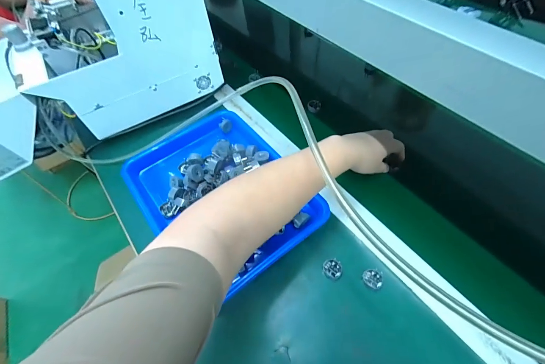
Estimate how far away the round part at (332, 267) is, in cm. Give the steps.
Edges: (332, 258), (332, 279)
Actual size ≈ 3.1 cm
Apparent size = 279 - 258 = 21 px
Focal length ≈ 280 px
Distance from the camera = focal length · actual size / apparent size = 280 · 3.1 / 21 = 41.3 cm
